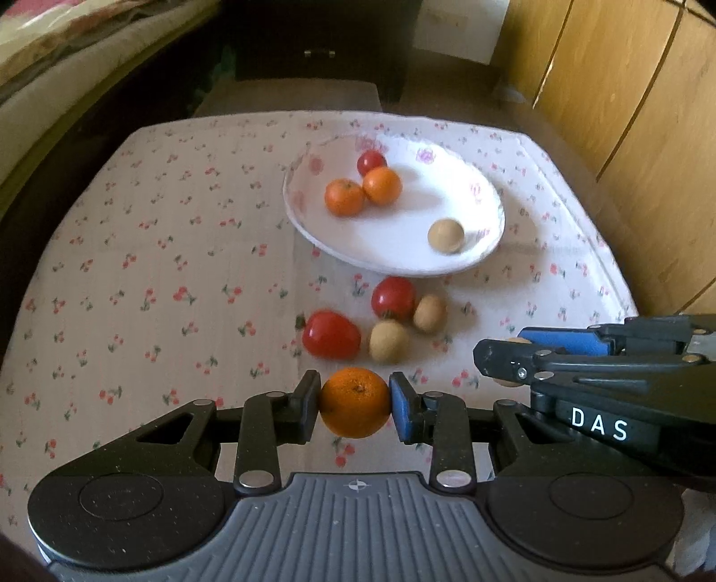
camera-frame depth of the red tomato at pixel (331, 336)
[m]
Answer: 0.193
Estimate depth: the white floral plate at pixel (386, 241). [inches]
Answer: 10.3
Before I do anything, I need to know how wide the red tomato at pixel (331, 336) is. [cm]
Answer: 3.5
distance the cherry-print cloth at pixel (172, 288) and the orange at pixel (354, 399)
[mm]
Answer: 168
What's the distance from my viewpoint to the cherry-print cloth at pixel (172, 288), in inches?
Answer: 8.7
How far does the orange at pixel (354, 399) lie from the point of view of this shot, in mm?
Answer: 135
